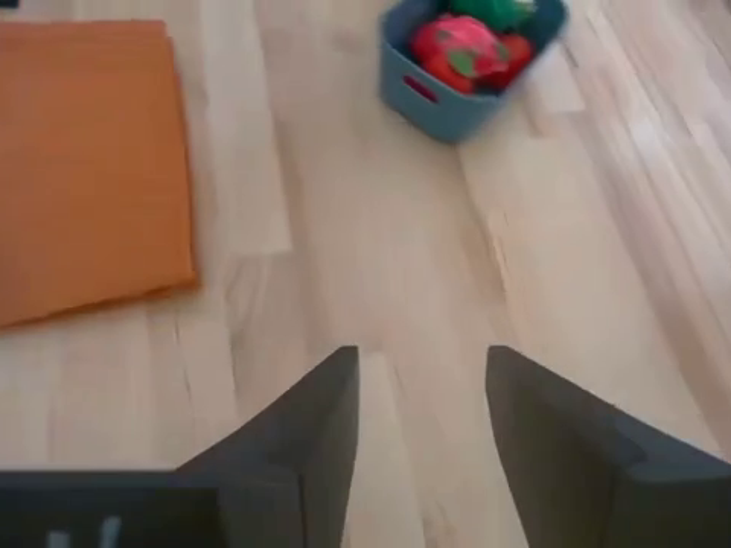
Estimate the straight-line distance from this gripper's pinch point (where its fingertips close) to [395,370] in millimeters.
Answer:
205

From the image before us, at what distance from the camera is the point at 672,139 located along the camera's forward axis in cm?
42.9

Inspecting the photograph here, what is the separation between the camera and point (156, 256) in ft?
0.958

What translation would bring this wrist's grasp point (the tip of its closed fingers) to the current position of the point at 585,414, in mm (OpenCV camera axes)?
(18, 1, -37)

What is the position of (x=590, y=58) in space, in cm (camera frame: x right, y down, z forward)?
(21.2, -20.3, 45.8)

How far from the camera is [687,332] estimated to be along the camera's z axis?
0.350 metres

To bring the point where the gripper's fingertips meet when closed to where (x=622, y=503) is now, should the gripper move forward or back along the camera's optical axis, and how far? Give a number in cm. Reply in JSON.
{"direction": "back", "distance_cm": 5.1}

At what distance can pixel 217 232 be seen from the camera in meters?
0.332

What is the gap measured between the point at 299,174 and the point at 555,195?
0.651 ft

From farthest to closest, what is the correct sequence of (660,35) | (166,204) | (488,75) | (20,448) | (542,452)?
1. (660,35)
2. (488,75)
3. (166,204)
4. (20,448)
5. (542,452)

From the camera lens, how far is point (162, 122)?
0.343m

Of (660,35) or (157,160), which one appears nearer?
(157,160)

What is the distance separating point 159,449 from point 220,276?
0.108m

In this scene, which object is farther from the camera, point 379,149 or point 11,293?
point 379,149

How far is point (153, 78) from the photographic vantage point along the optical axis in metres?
0.357

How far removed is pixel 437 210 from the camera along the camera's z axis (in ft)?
1.192

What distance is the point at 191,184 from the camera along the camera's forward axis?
336 millimetres

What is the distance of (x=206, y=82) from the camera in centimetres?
38.3

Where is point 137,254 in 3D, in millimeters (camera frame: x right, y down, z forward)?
(-133, -11, 293)

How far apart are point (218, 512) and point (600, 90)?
500 millimetres

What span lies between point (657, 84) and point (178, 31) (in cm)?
43.0

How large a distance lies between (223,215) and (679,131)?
402mm

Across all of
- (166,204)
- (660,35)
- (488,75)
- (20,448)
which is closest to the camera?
(20,448)

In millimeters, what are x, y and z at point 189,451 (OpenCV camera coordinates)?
(-97, 98, 275)

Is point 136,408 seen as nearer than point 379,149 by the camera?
Yes

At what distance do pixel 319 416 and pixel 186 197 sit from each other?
0.277 m

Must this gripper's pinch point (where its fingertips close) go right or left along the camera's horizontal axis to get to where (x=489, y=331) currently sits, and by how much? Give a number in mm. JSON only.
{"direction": "right", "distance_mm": 69}
